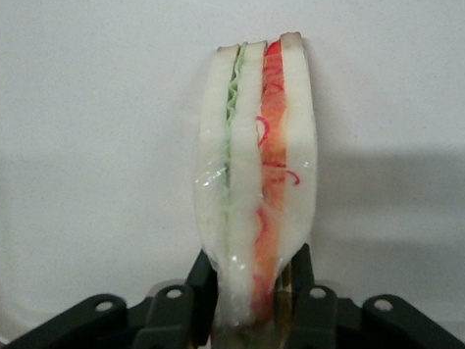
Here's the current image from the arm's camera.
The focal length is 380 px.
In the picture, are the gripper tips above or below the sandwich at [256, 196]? below
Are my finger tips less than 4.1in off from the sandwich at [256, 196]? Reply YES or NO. YES
